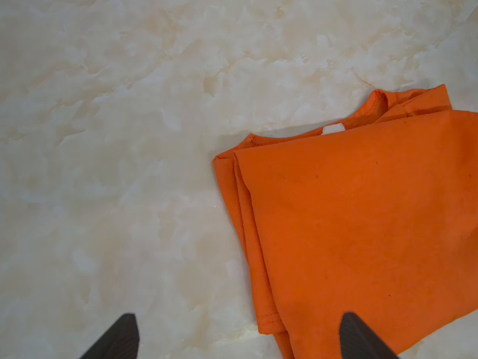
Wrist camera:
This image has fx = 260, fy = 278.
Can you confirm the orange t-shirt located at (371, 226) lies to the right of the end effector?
yes

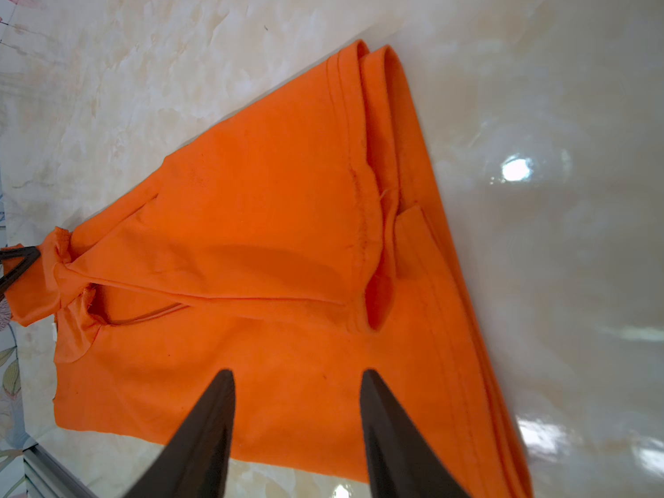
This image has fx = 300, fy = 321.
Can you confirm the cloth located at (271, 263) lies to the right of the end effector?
no

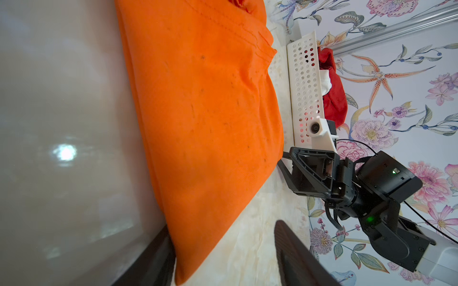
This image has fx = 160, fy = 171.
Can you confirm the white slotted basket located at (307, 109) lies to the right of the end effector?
yes

